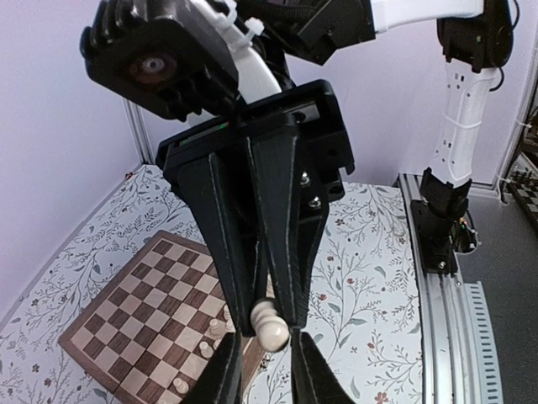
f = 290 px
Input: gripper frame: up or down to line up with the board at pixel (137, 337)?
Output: down
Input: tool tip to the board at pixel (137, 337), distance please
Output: 343 millimeters
